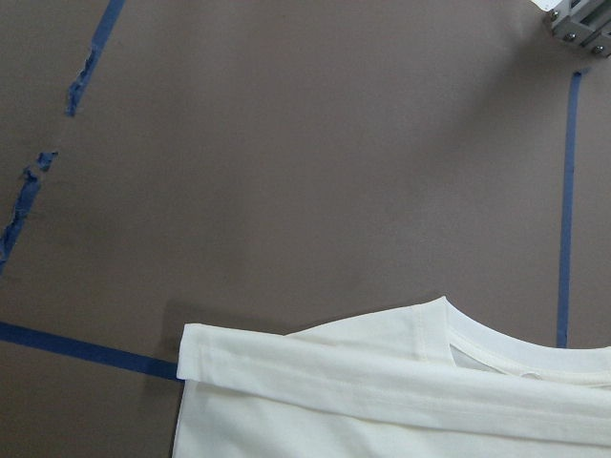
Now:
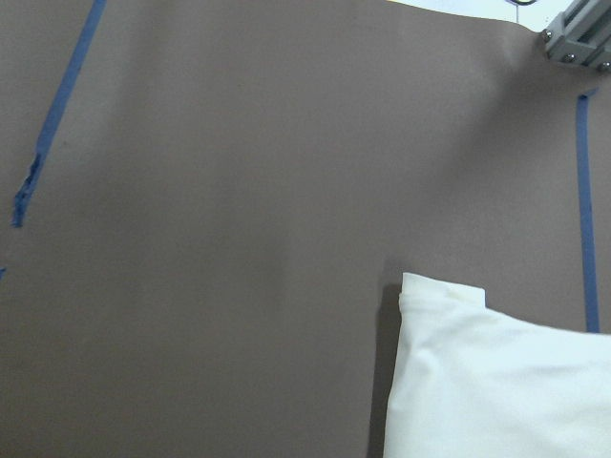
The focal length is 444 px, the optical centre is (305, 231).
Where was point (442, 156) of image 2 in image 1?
[454, 107]
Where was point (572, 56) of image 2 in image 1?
[573, 36]
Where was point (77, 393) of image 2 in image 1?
[120, 270]
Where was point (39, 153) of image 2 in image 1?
[89, 49]
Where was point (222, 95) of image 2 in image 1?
[264, 22]
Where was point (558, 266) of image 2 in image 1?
[541, 214]
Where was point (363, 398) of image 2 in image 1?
[371, 302]
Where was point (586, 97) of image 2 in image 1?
[580, 74]
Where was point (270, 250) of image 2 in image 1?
[300, 168]
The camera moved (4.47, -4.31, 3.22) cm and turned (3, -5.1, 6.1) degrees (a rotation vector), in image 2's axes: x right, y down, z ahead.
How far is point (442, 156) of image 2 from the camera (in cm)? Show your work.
Match in image 1: (454, 107)
Lens distortion: small
Corrected for the turn = (454, 107) rotated by (-3, 5.1, -6.1) degrees = (484, 111)
Shift in y = 111 - 156 = -45 px
Pixels from centre = 111 - 231 = -120 px
Depth = (focal length * move down - pixels from centre * move ahead) / shift = (444 * (-4.31) - (-120) * 3.22) / (-45) = (-1913.64 - (-386.4)) / (-45) = -1527.24 / (-45) = 33.9 cm
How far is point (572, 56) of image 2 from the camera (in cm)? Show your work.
Match in image 1: (573, 36)
Lens distortion: small
Corrected for the turn = (573, 36) rotated by (-3, 5.1, -6.1) degrees = (600, 23)
Shift in y = 23 - 56 = -33 px
Pixels from centre = 23 - 231 = -208 px
Depth = (focal length * move down - pixels from centre * move ahead) / shift = (444 * (-4.31) - (-208) * 3.22) / (-33) = (-1913.64 - (-669.76)) / (-33) = -1243.88 / (-33) = 37.7 cm
